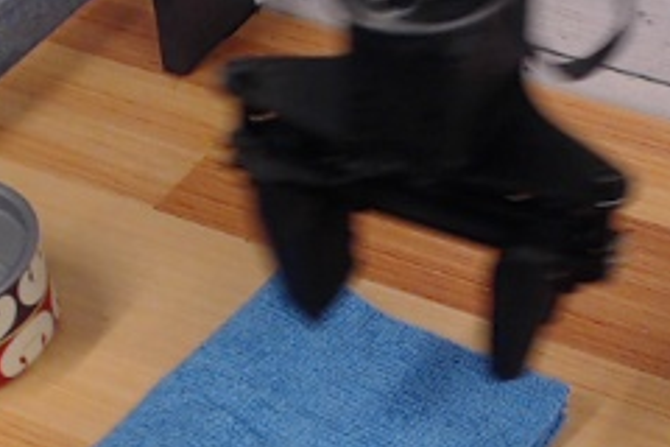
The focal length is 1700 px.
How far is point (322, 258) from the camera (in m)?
0.443
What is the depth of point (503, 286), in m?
0.407
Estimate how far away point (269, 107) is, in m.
0.409
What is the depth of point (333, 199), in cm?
43.8
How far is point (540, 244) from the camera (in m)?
0.393
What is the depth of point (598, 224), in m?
0.398
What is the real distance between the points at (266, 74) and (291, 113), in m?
0.013
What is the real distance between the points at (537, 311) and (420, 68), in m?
0.071
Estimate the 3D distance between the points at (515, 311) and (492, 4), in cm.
8.6
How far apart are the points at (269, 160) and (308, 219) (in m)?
0.023
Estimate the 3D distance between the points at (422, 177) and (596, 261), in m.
0.046
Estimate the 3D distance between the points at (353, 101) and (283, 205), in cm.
4.1
